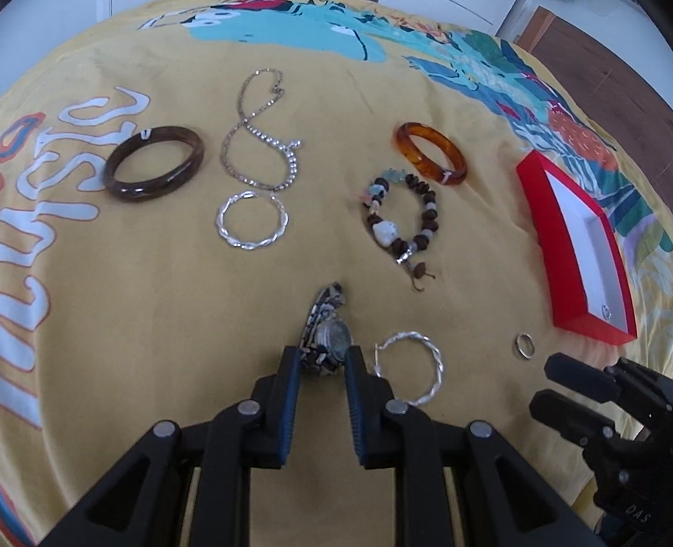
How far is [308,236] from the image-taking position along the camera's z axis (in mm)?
155

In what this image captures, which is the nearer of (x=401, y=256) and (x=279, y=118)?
(x=401, y=256)

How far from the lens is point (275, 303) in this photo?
132mm

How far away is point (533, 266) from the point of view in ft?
0.682

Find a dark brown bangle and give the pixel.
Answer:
(152, 163)

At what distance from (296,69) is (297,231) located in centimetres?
21.5

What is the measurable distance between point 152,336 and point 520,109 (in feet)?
2.364

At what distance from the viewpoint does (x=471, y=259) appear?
0.184 meters

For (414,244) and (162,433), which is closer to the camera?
(162,433)

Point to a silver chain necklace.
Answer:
(258,133)

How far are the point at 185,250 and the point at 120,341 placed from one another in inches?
2.27

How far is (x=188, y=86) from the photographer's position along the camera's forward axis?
194 mm

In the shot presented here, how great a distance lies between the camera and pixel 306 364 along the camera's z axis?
4.64 inches

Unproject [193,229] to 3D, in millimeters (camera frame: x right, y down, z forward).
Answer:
(-77, -24, 136)

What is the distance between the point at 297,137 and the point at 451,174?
0.437 ft

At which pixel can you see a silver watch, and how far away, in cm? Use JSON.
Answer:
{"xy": [328, 332], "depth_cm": 12.6}

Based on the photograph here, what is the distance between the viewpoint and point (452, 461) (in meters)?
0.063

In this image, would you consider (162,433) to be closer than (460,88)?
Yes

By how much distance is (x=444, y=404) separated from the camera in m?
0.131

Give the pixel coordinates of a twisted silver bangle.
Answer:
(411, 368)

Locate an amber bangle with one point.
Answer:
(431, 158)

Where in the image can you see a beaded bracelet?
(401, 215)

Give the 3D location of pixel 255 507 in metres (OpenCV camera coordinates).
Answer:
(-0.032, 0.097, 0.083)
